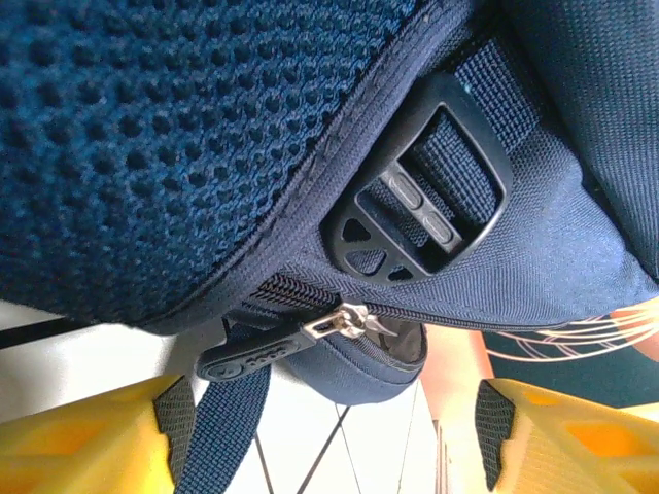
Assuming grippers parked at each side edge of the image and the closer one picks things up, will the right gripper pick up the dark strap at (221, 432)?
No.
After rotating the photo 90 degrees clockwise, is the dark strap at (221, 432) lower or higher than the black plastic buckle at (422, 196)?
Higher.
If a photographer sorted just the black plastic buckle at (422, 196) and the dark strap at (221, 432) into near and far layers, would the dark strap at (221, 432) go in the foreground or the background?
The background.
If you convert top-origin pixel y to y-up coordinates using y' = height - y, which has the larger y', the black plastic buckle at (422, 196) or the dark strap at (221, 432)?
The black plastic buckle.
